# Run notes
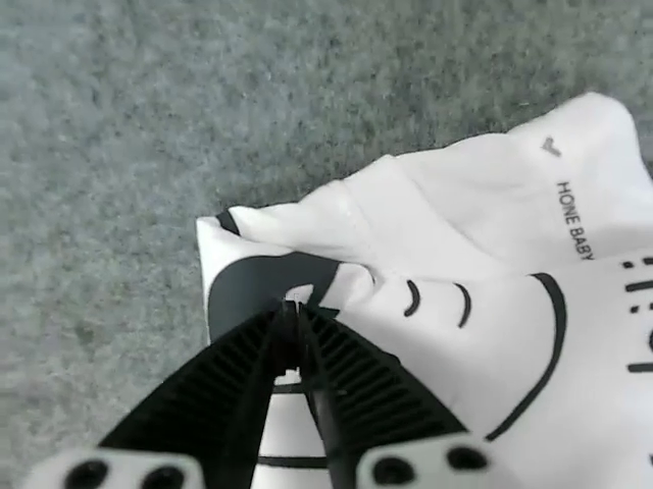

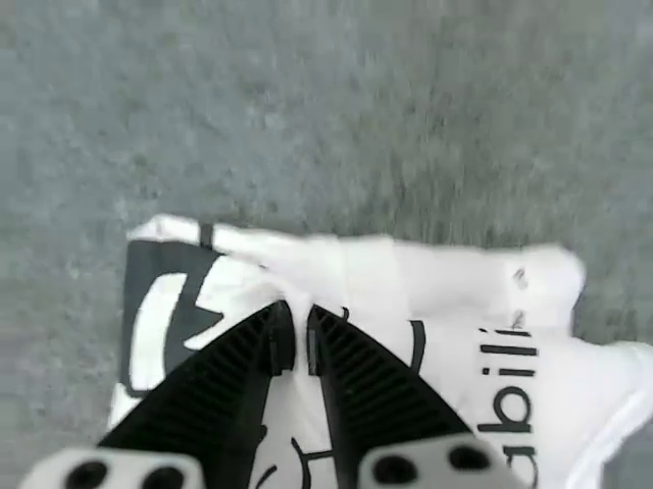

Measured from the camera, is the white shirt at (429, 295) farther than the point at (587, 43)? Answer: nope
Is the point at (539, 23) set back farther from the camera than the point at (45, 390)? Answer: yep
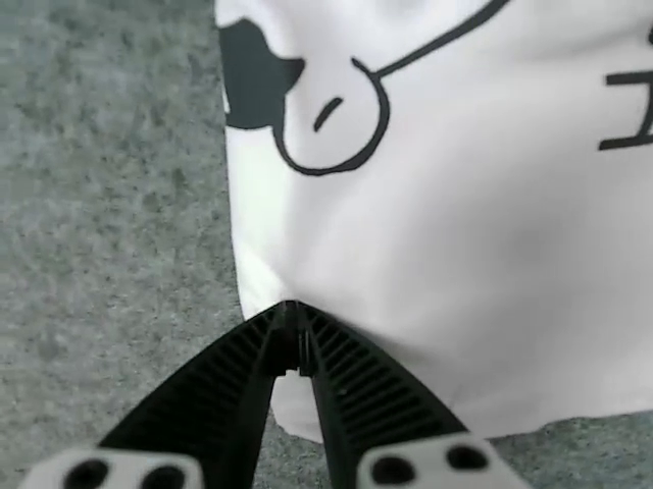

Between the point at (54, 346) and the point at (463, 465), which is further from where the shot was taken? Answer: the point at (54, 346)
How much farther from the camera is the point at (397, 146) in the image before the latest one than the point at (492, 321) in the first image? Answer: 0.025 m
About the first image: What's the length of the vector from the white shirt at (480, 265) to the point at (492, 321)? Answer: 0.017 m
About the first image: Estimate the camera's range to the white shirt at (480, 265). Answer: 0.135 m
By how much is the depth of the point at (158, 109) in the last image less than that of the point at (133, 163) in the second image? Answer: 0.023 m
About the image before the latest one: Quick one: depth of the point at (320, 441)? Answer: 0.134 m
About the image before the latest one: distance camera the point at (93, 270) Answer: 0.138 m
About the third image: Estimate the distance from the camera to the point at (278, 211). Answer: 0.119 m
